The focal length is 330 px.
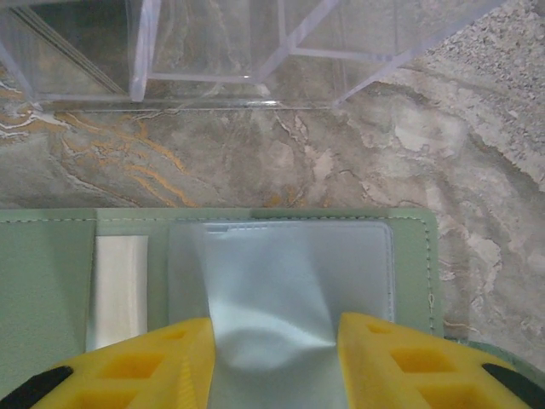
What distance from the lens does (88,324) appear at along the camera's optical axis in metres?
0.098

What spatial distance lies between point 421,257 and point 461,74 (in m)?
0.063

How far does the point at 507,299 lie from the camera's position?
109 millimetres

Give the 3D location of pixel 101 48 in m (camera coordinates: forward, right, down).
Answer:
(0.102, -0.053, -0.048)

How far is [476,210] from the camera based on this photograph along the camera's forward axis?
4.32 inches

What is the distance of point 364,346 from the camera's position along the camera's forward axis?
7.1 centimetres

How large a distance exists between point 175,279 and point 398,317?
71 millimetres

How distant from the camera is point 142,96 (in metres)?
0.101

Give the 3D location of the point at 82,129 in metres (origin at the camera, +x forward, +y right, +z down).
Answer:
(0.100, -0.058, -0.023)

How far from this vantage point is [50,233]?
9.8 centimetres

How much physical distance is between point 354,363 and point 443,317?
4.5 cm

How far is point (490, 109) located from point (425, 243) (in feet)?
0.168

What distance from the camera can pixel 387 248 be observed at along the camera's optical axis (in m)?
0.106

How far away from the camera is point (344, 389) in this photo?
0.099 meters
